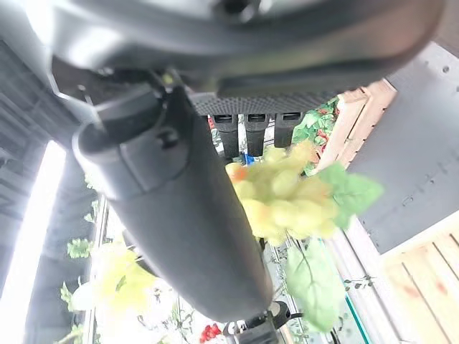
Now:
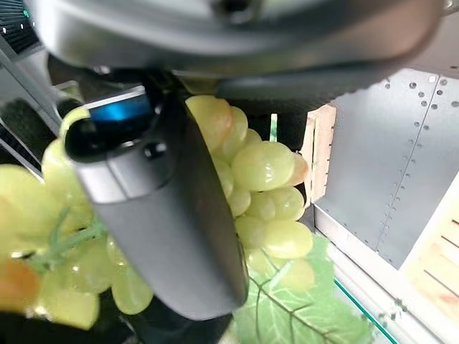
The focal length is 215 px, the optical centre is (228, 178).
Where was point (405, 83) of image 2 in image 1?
out of view
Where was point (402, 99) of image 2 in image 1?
out of view
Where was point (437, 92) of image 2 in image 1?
out of view
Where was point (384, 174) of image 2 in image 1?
[411, 172]
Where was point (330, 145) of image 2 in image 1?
[372, 126]
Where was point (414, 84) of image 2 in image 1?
out of view
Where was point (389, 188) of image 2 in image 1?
[409, 186]
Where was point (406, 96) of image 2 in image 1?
out of view
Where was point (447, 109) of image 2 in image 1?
out of view
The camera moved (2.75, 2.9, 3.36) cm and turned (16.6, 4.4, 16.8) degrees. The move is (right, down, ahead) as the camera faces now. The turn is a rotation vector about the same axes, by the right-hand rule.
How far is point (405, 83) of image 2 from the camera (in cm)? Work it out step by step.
In image 1: out of view, so can't triangulate
Depth ≈ 41.0 cm
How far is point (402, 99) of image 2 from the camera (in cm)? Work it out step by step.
In image 1: out of view, so can't triangulate
Depth ≈ 43.2 cm
